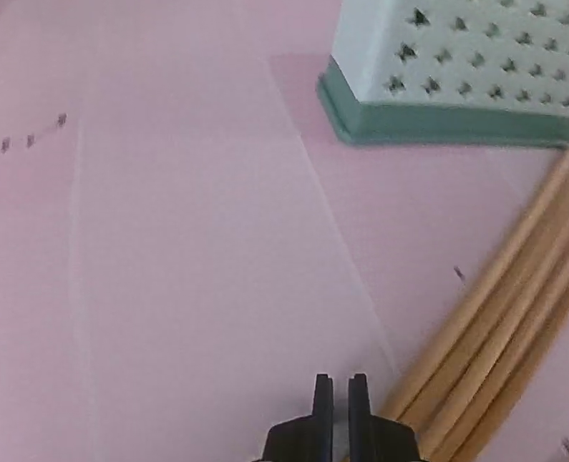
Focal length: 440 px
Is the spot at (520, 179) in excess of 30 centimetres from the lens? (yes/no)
no
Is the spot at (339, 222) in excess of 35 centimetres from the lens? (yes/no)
no
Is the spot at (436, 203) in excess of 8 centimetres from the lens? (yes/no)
yes
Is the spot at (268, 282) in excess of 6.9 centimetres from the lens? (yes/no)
yes
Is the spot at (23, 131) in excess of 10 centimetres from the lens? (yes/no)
yes
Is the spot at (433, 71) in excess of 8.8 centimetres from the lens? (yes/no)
yes
